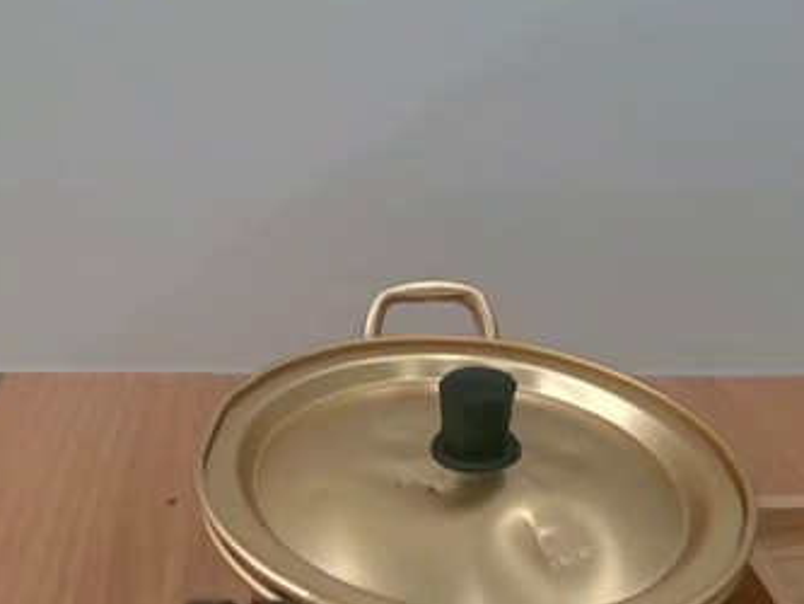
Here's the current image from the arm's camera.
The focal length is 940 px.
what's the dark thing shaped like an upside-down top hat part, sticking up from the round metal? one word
Knob
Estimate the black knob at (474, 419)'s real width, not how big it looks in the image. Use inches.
0.8 inches.
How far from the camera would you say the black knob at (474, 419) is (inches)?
10.9 inches.
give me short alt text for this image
A covered gold-colored pot on a wooden surface in front of a plain grey background.
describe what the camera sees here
A gold-colored metal pot with its lid on sits on a wooden surface. The lid has a dark knob and some dents, and a loop handle sticks up at the far side. Behind it is a plain grey wall or panel.
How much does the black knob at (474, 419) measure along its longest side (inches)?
1.3 inches.
